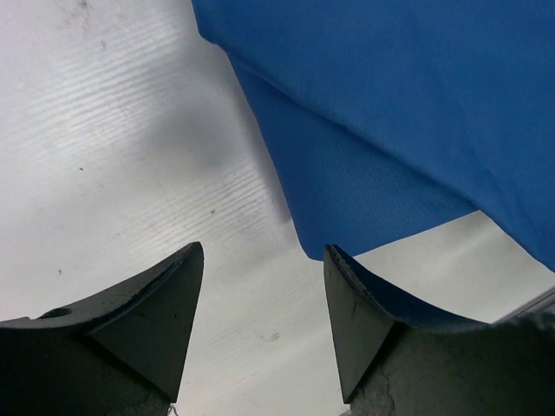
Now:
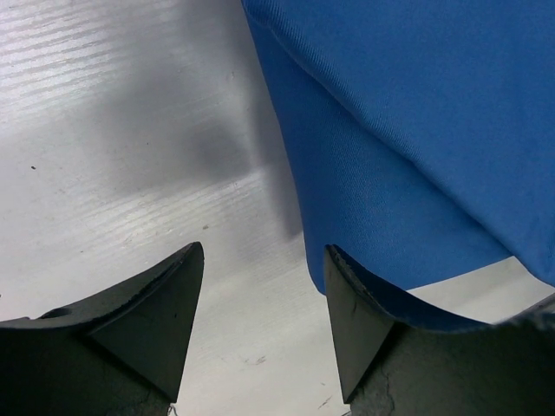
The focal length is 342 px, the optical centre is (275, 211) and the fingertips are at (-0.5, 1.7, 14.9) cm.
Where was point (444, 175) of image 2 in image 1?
[378, 136]
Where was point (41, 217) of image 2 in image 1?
[87, 207]
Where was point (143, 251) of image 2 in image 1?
[165, 233]
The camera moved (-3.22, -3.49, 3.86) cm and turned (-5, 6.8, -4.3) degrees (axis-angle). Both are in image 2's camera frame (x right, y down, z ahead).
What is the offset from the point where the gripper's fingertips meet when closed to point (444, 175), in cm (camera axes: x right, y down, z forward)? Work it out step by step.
In image 1: (378, 136)
Lens distortion: small
With the camera's turn undone = (378, 136) rotated by (5, -6.8, 4.3) degrees = (343, 113)
Shift in x = 343 - 444 = -101 px
Pixels from centre = 343 - 275 = 68 px
Depth = (focal length · move right - pixels from centre · move ahead) / shift = (342 · (-3.22) - 68 · 3.86) / (-101) = (-1101.24 - 262.48) / (-101) = -1363.72 / (-101) = 13.5 cm
Right of the camera = (x - centre x) · depth / focal length = (444 - 275) · 13.5 / 342 = 6.7 cm
Down from the camera = (y - centre y) · depth / focal length = (175 - 211) · 13.5 / 342 = -1.4 cm
From the fingertips = (right, down, depth) - fingertips = (6.7, -1.4, 13.5) - (-0.5, 1.7, 14.9) = (7.2, -3.1, -1.4) cm
Between the fingers? no
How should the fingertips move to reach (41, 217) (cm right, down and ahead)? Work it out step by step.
In image 1: (87, 207)
Lens distortion: small
With the camera's turn undone = (87, 207) rotated by (5, -6.8, 4.3) degrees = (31, 159)
Shift in y = 159 - 217 = -58 px
Pixels from centre = 159 - 211 = -52 px
Depth = (focal length · move down - pixels from centre · move ahead) / shift = (342 · (-3.49) - (-52) · 3.86) / (-58) = (-1193.58 - (-200.72)) / (-58) = -992.86 / (-58) = 17.1 cm
Right of the camera ≈ -11.9 cm
Down from the camera ≈ 0.3 cm
From the fingertips = (right, down, depth) - fingertips = (-11.9, 0.3, 17.1) - (-0.5, 1.7, 14.9) = (-11.4, -1.4, 2.2) cm
Between the fingers? no
